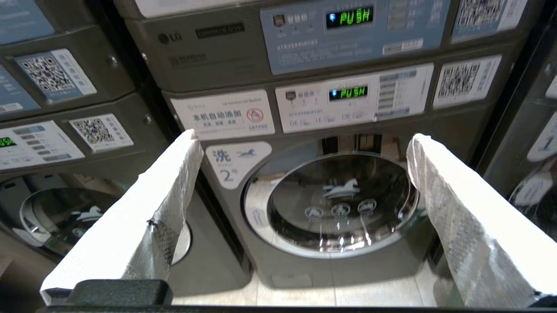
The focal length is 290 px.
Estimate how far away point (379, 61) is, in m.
0.48
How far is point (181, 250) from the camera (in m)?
0.94
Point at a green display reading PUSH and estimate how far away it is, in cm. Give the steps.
Pixel: (354, 16)
Opposite edges: (326, 20), (373, 14)
Span in the image = sqrt((373 - 326)**2 + (20 - 14)**2) = 47 px
Actual span ~ 7.0 cm
Depth = focal length * actual span / span in the image = 290 * 7.0 / 47 = 43.2 cm
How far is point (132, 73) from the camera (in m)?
0.55
